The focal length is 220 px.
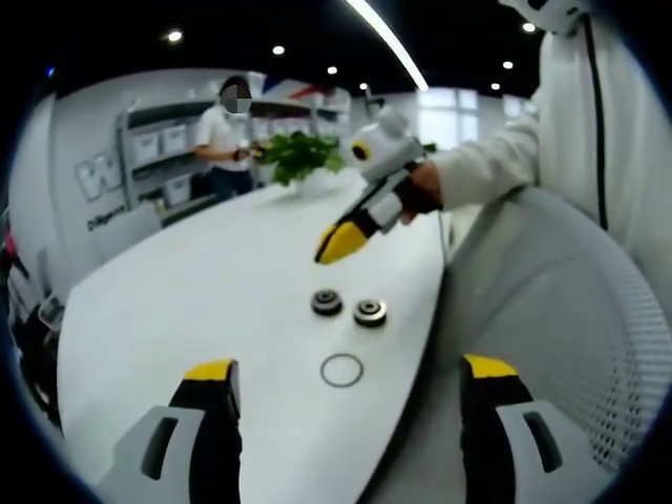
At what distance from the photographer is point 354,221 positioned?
0.730 feet

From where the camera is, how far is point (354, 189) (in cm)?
103.3

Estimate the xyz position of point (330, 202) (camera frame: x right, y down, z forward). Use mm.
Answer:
(-55, -215, 850)

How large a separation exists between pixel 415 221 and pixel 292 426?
56.5 cm

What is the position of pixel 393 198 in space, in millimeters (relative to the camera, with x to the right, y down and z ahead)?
(49, -59, 218)

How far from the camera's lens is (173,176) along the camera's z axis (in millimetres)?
1936

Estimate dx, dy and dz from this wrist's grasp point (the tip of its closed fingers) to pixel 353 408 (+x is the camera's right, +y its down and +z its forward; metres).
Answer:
(0.005, 0.085, 0.061)

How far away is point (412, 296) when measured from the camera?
319 millimetres

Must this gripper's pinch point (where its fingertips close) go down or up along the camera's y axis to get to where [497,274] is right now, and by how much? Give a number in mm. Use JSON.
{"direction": "up", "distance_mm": 39}

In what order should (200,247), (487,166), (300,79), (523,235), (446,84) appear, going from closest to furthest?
1. (523,235)
2. (487,166)
3. (200,247)
4. (300,79)
5. (446,84)

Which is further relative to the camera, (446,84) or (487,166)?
(446,84)

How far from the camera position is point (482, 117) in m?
3.470

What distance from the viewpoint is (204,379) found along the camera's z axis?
7.6 centimetres

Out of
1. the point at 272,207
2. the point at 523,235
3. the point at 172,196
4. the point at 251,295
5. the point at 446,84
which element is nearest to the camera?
the point at 523,235

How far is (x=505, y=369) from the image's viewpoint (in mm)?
76

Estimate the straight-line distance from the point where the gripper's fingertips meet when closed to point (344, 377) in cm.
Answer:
11.7

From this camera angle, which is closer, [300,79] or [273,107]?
[273,107]

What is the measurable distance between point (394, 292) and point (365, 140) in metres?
0.220

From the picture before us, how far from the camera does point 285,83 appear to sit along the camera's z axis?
2912mm

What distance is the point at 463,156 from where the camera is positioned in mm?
246

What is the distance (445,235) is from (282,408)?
1.607 feet

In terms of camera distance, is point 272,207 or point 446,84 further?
point 446,84

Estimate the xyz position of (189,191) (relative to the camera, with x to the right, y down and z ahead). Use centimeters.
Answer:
(-165.8, -70.4, 189.7)

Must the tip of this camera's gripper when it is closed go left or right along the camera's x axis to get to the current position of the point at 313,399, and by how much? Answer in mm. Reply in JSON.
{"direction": "left", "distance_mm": 34}

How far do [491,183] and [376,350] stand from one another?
0.266 metres

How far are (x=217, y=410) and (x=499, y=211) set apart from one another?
37.6 centimetres

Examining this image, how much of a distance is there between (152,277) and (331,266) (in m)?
0.476
